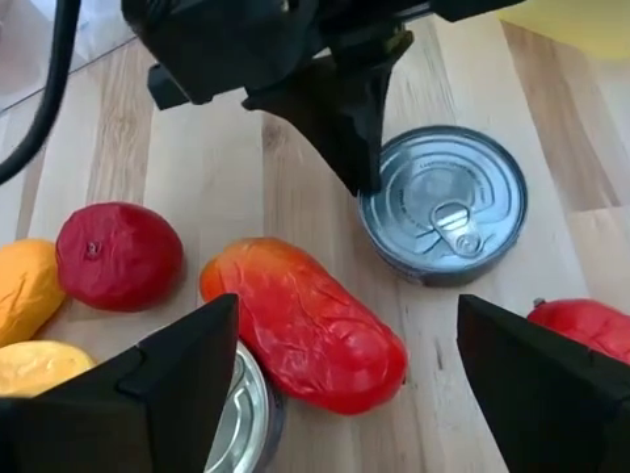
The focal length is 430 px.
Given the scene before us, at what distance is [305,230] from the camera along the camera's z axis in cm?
26.7

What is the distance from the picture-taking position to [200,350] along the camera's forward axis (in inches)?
3.08

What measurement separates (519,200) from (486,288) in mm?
51

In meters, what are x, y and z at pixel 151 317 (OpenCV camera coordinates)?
(-0.101, 0.050, 0.262)

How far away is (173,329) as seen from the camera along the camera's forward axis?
0.269 ft

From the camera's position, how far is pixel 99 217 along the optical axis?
0.758 feet

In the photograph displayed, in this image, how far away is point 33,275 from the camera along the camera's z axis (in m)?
0.245

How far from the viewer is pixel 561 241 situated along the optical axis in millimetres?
237

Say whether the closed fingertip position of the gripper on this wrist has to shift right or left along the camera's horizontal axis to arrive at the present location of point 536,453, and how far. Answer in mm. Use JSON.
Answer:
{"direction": "right", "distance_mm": 30}

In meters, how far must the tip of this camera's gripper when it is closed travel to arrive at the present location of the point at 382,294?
0.137

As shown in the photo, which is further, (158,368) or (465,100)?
(465,100)

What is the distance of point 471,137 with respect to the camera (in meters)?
0.232

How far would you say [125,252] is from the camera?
22.3 cm

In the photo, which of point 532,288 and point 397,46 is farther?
point 532,288

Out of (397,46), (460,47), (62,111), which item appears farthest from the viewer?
(62,111)

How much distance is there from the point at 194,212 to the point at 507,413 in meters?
0.240

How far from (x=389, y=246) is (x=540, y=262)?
0.086 metres

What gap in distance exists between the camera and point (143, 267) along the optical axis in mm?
227

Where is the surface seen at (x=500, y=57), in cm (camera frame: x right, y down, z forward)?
(12.6, -12.1, 29.1)

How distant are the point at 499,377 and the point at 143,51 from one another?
0.374 m

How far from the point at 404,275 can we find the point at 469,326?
143 millimetres

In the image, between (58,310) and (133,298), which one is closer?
(133,298)

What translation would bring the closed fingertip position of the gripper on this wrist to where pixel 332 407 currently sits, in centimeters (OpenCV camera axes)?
(-0.1, 5.5, 7.6)

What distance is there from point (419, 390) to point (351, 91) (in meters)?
0.153

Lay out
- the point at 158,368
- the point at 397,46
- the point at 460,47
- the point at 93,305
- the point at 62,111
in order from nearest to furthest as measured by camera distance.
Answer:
the point at 158,368
the point at 397,46
the point at 93,305
the point at 460,47
the point at 62,111

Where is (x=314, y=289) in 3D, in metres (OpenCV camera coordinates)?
(0.000, 0.025, 0.198)

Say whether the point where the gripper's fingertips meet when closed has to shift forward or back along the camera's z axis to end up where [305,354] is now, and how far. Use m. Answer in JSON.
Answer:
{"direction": "forward", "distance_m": 0.078}
